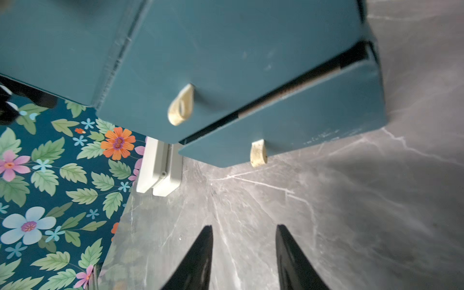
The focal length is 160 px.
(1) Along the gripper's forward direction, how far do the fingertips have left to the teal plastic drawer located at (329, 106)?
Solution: approx. 4 centimetres
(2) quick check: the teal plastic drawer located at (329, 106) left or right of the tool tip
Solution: right
